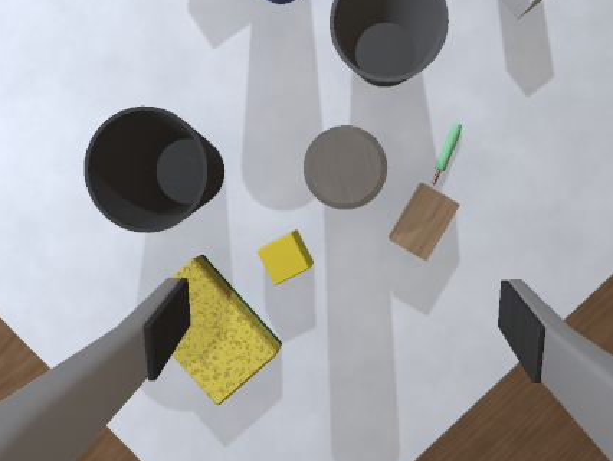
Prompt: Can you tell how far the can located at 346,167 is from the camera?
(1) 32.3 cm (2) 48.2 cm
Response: (1)

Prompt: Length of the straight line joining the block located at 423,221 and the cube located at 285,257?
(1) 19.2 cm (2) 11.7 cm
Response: (2)

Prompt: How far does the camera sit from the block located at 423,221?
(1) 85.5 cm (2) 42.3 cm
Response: (2)

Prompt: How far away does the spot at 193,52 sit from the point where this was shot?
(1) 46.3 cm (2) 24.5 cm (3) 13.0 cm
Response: (1)

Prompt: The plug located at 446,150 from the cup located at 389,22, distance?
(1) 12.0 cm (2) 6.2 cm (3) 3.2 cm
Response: (1)

